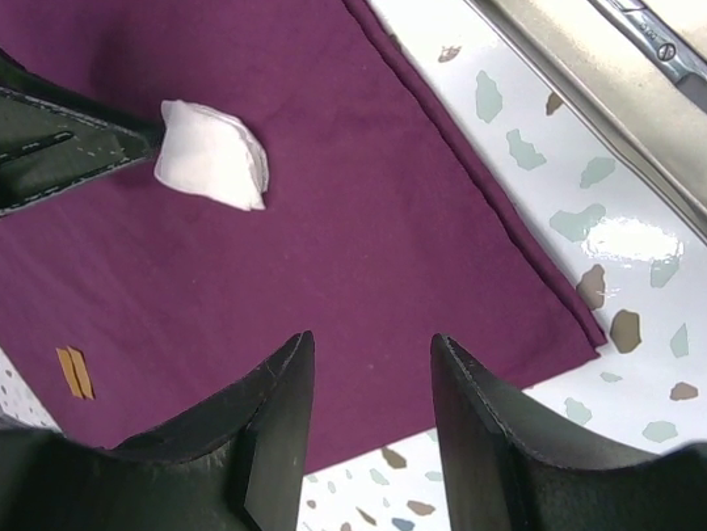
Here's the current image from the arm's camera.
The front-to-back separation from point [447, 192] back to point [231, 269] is 0.11 m.
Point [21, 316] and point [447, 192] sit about 0.52 m from each other.
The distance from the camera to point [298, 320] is 0.32 m.
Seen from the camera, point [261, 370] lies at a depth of 0.11 m.
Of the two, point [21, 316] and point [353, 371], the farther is point [21, 316].
